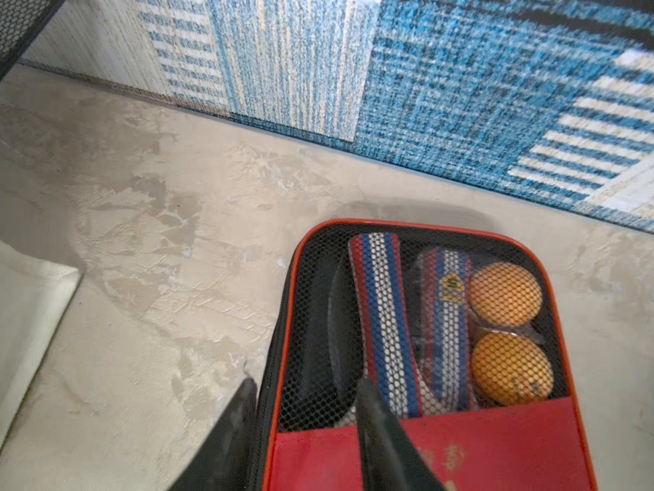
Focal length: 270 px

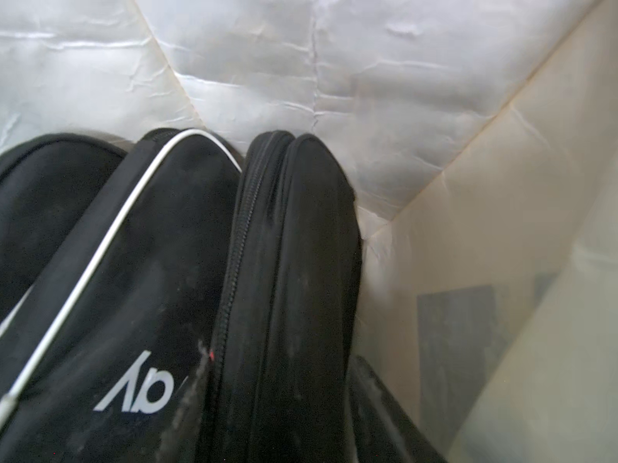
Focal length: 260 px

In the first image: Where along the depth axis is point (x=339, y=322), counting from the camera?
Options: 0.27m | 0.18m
0.18m
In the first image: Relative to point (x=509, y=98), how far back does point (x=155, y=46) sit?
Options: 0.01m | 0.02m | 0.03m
0.03m
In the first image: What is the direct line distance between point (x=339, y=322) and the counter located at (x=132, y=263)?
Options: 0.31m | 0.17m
0.17m
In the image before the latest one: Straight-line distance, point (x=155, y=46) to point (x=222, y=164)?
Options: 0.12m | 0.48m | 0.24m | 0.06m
0.12m
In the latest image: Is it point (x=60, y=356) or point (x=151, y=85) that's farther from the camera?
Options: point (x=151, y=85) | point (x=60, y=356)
point (x=151, y=85)
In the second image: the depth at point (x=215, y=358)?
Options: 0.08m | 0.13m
0.08m
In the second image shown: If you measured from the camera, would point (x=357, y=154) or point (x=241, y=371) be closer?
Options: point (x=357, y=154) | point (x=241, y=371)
point (x=241, y=371)
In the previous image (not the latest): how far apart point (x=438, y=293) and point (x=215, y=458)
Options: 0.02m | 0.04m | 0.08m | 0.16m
0.16m
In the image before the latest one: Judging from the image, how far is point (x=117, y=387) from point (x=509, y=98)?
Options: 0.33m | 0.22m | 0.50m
0.33m
